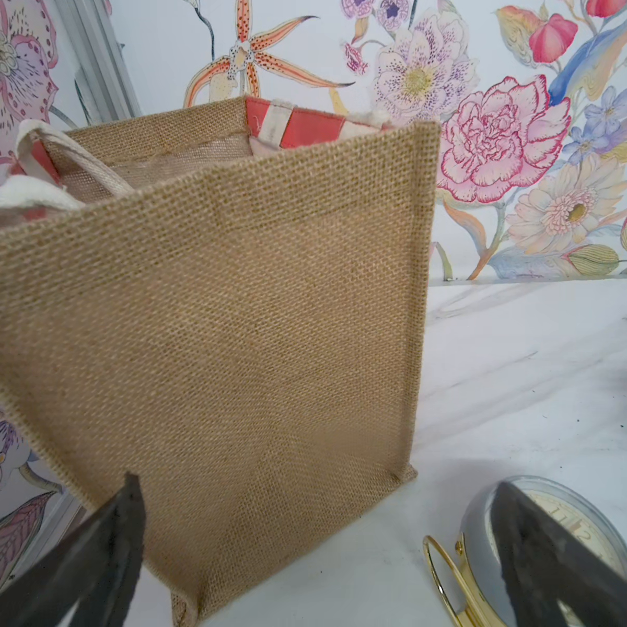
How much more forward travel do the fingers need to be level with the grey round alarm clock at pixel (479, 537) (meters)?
Estimated 0.06 meters.

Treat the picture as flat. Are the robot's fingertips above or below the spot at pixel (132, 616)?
In the picture, the robot's fingertips are above the spot at pixel (132, 616).

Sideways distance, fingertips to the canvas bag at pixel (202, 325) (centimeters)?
For the canvas bag at pixel (202, 325): 5 centimeters to the left.

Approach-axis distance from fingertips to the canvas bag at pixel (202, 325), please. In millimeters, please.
About 70 millimeters, forward only.

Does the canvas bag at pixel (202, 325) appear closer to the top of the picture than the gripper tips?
Yes.

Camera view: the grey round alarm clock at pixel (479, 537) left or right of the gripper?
The answer is right.

